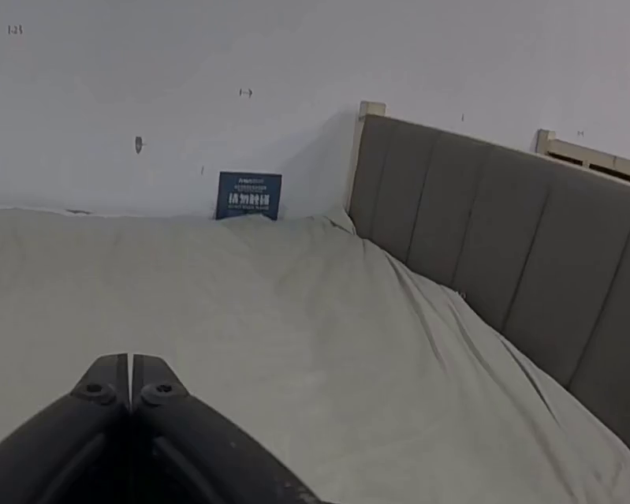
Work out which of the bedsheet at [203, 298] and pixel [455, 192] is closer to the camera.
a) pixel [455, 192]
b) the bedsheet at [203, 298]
b
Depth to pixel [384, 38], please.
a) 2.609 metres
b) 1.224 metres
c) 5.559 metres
b
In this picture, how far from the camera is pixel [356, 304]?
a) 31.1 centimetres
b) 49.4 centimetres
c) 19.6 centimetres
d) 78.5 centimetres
d
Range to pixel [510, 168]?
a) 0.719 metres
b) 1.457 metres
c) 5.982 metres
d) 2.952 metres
a
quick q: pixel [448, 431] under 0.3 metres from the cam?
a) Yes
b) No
b
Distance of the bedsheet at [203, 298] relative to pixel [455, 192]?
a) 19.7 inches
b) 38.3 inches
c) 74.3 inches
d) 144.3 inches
a
